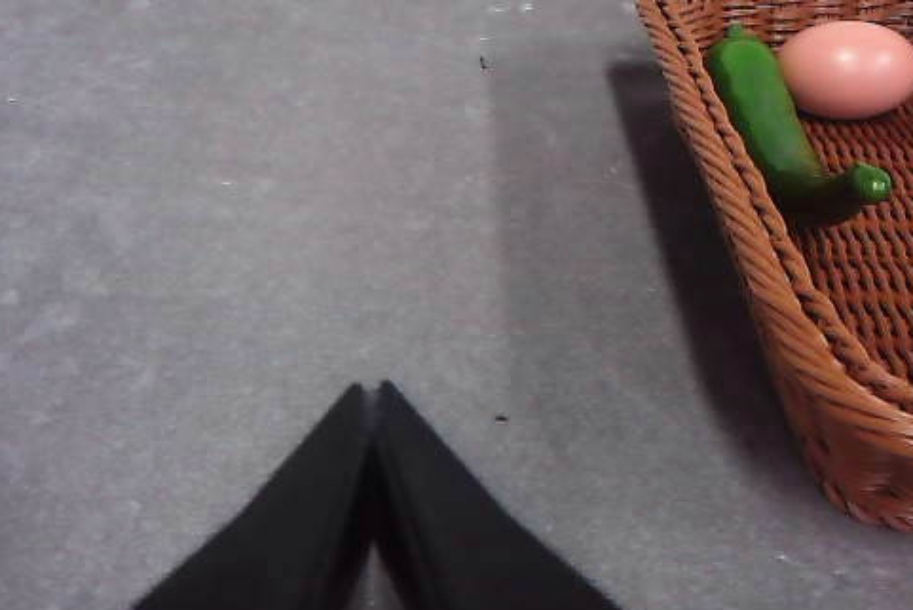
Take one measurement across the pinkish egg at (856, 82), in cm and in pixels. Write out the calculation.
True span ≈ 4.4 cm
Endpoints: (838, 22), (867, 118)
Span in pixels = √((867 − 838)² + (118 − 22)²) = 100 px
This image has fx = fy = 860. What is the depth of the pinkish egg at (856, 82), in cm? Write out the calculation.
Distance = focal length × true span / span in pixels = 860 × 4.4 / 100 = 37.8 cm
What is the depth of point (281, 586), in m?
0.074
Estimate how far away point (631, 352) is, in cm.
29.0
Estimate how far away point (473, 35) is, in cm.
50.1
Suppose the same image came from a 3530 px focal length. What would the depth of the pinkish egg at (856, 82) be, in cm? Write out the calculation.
Distance = focal length × true span / span in pixels = 3530 × 4.4 / 100 = 155.3 cm
